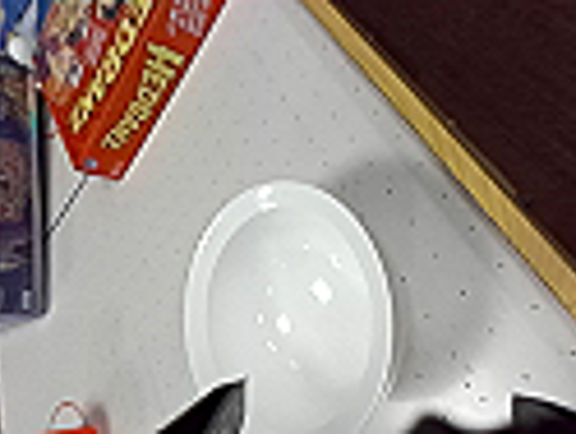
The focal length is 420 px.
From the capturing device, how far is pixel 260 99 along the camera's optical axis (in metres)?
0.34

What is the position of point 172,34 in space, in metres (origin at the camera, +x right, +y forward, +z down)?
(-0.105, 0.389, -0.168)

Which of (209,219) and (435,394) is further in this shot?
(209,219)

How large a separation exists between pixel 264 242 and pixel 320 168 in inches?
2.55

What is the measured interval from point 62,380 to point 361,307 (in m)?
0.45

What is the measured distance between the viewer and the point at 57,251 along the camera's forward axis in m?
0.58

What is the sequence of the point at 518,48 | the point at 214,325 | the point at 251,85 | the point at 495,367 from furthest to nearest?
the point at 518,48, the point at 251,85, the point at 214,325, the point at 495,367

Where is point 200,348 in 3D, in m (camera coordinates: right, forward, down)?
(-0.055, 0.266, 0.083)

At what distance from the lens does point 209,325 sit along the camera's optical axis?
10.63 inches

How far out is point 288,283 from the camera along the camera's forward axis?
0.932 ft

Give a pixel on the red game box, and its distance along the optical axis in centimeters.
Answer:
(122, 80), 40.7 centimeters

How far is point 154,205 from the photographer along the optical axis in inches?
16.92

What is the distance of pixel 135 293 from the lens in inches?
17.17

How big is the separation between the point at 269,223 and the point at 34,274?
1.539 ft

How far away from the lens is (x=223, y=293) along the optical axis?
0.28 meters

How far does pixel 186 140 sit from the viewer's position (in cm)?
40.3

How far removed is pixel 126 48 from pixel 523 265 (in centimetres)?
38.3

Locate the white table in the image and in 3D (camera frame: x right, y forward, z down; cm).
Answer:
(421, 173), at (7.9, 24.0, -2.6)

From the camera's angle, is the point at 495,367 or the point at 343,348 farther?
the point at 343,348
